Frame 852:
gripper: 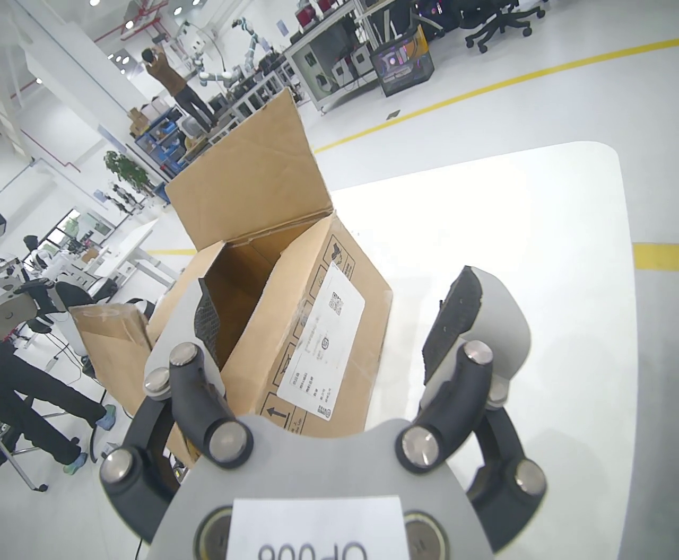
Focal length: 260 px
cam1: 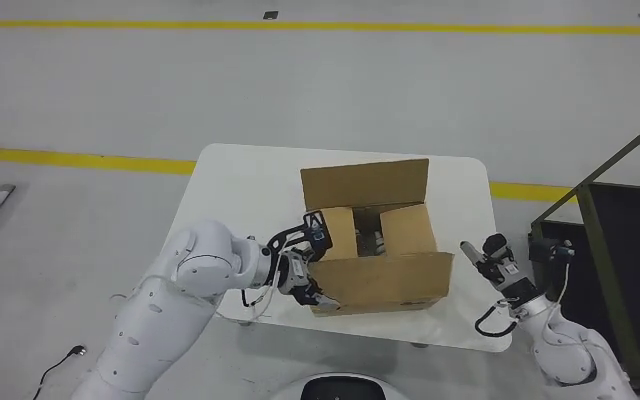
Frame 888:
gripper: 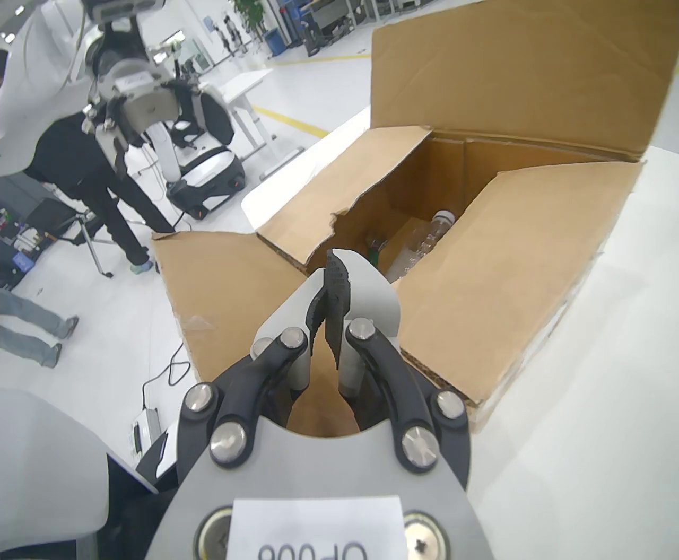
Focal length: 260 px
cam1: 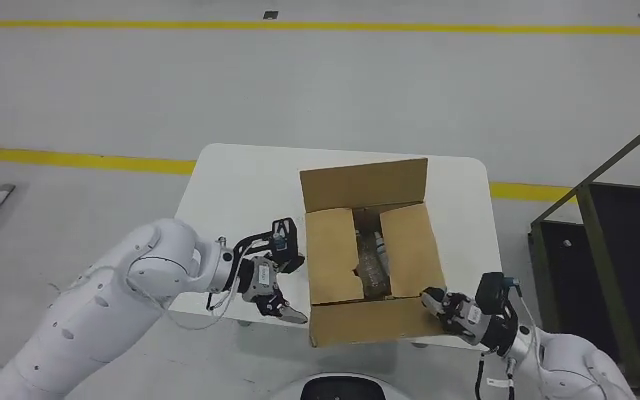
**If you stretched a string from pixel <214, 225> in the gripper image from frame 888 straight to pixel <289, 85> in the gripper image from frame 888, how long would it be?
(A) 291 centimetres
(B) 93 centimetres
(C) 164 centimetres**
A

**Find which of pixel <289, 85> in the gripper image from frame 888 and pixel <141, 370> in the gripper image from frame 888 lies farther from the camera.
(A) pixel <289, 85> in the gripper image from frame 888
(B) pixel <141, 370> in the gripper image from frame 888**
A

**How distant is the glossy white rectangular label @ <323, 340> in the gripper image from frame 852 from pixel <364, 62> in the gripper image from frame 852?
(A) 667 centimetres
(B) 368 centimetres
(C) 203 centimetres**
B

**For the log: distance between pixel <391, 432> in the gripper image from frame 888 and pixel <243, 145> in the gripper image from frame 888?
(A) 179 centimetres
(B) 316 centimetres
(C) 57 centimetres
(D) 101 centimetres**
B

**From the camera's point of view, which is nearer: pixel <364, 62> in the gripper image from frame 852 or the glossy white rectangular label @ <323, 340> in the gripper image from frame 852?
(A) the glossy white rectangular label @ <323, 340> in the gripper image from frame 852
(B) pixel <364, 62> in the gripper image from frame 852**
A

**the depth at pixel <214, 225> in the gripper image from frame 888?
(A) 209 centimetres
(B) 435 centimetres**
A

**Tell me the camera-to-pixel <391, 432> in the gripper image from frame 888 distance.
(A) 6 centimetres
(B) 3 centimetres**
A

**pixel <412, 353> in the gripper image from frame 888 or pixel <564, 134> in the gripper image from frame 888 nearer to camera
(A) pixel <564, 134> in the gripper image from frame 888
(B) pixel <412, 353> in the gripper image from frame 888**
B

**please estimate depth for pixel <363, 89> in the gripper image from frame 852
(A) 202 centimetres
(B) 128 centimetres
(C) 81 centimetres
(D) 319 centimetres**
D

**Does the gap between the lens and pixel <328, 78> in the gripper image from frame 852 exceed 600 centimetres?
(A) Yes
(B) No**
B

